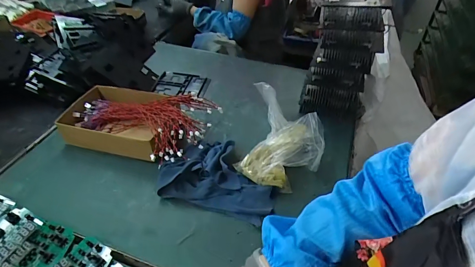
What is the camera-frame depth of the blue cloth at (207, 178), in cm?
66.6
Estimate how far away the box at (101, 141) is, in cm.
75.6
